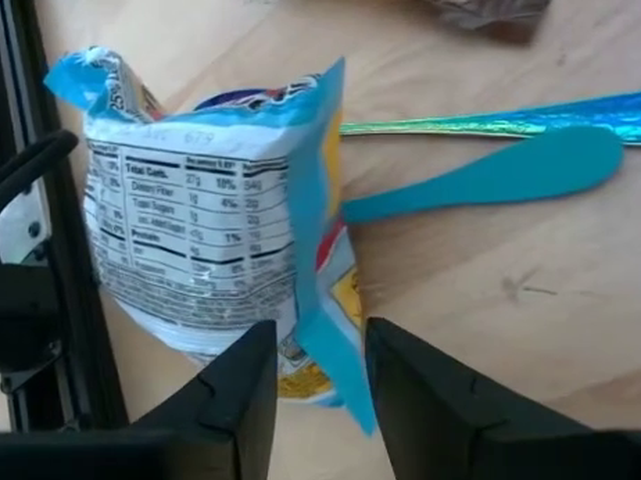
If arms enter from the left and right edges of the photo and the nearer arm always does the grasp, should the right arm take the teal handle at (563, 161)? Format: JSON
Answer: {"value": "yes"}
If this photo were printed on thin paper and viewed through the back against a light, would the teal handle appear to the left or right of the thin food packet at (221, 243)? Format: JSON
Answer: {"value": "left"}
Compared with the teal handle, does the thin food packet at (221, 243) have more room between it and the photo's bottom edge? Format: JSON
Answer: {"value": "no"}
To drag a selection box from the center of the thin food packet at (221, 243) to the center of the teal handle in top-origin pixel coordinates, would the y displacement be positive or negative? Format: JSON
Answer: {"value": "negative"}
